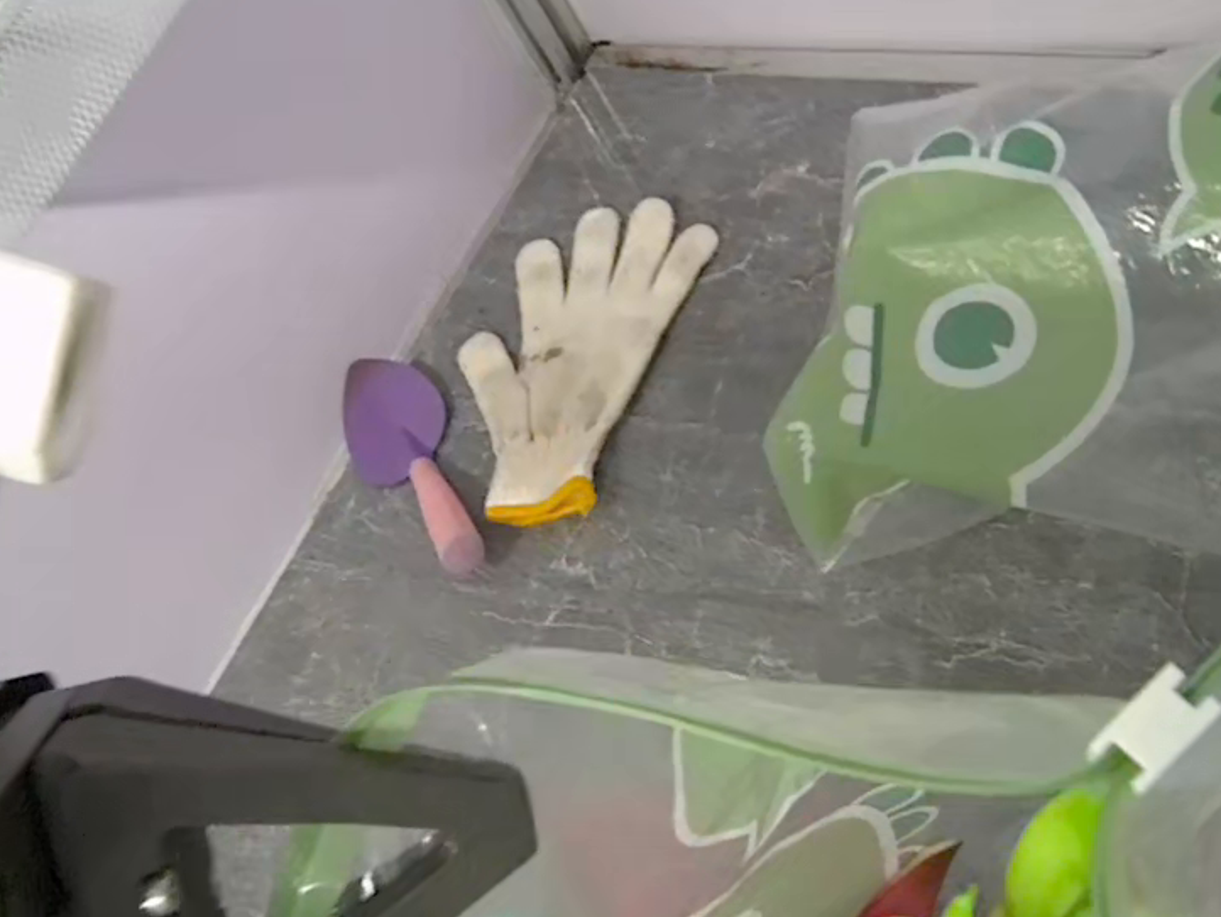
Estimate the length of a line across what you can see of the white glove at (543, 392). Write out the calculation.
True size ≈ 19.4 cm
Edges: (486, 513), (620, 230)
Size in the image = √((620 - 486)² + (513 - 230)²) = 313 px
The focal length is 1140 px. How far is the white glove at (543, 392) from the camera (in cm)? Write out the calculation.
Distance from the camera = focal length · true size / size in the image = 1140 · 19.4 / 313 = 70.7 cm
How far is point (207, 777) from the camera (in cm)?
17.4
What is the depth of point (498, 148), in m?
0.822
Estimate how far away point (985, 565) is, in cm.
49.8
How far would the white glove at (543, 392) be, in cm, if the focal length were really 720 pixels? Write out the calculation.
Distance from the camera = focal length · true size / size in the image = 720 · 19.4 / 313 = 44.6 cm
